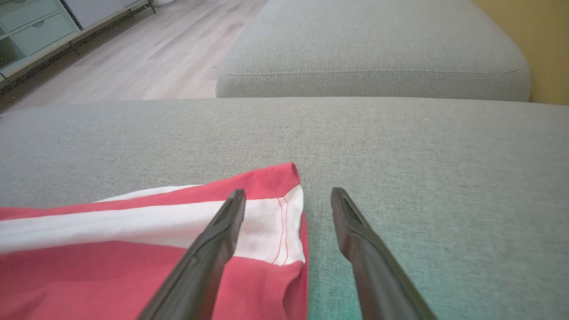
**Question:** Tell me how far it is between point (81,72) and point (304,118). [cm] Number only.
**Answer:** 203.1

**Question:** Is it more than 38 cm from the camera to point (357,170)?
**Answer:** no

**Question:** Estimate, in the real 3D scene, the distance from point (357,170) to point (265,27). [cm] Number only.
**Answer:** 43.5

